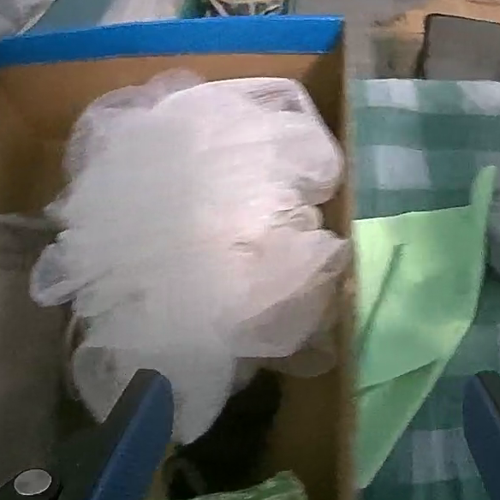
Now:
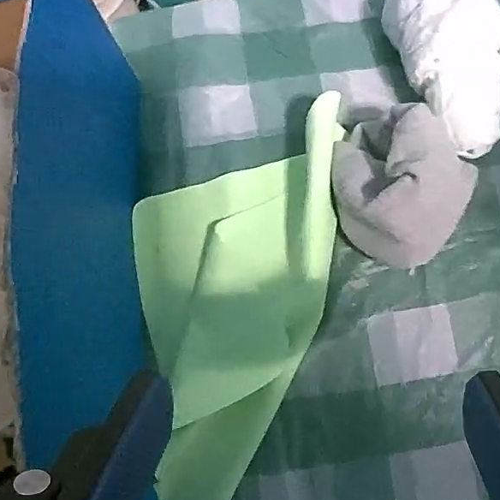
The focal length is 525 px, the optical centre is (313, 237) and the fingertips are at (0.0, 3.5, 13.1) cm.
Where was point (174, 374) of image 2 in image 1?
[362, 348]
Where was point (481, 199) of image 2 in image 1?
out of view
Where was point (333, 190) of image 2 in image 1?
[487, 233]
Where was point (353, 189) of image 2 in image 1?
out of view
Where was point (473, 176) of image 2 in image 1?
out of view
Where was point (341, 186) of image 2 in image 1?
[494, 231]
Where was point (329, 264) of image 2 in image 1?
[479, 284]
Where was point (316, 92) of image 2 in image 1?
[477, 164]
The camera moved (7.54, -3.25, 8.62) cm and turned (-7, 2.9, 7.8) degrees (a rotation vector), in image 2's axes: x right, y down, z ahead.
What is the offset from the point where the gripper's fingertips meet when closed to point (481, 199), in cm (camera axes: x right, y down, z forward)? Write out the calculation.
Match in image 1: out of view, so can't triangulate
Depth ≈ 22.9 cm
Right of the camera ≈ 7.6 cm
Down from the camera ≈ -1.7 cm
From the fingertips = (right, down, depth) - fingertips = (7.6, -1.7, 22.9) - (0.0, 3.5, 13.1) = (7.6, -5.2, 9.8) cm
Between the fingers? no
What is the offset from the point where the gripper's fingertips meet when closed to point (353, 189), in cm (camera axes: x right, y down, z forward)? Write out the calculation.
Match in image 1: out of view, so can't triangulate
Depth ≈ 19.9 cm
Right of the camera = (x - centre x) · depth / focal length = (353 - 313) · 19.9 / 525 = 1.5 cm
Down from the camera = (y - centre y) · depth / focal length = (189 - 237) · 19.9 / 525 = -1.8 cm
From the fingertips = (right, down, depth) - fingertips = (1.5, -1.8, 19.9) - (0.0, 3.5, 13.1) = (1.5, -5.3, 6.8) cm
Between the fingers? no
